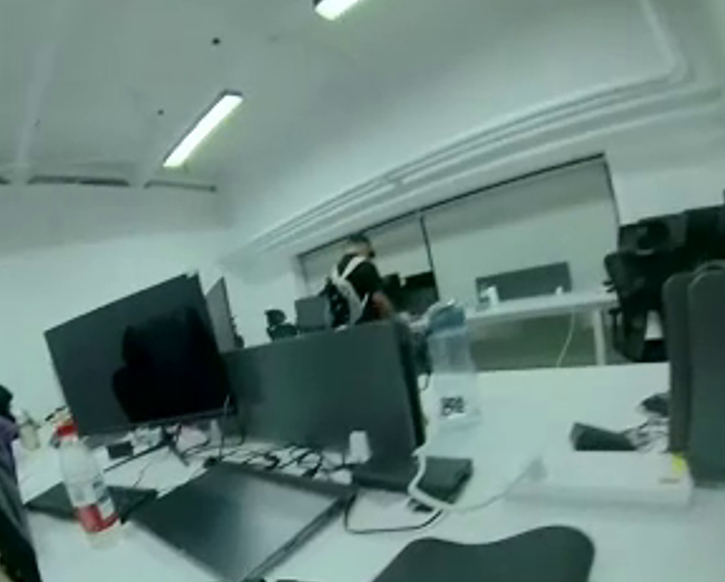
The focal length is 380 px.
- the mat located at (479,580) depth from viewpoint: 30 centimeters
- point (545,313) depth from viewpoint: 269 centimeters
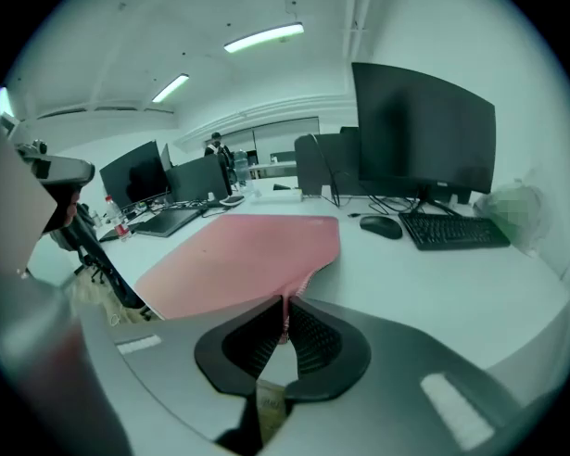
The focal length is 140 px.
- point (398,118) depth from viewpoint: 26 centimeters
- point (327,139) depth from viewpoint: 44 centimeters
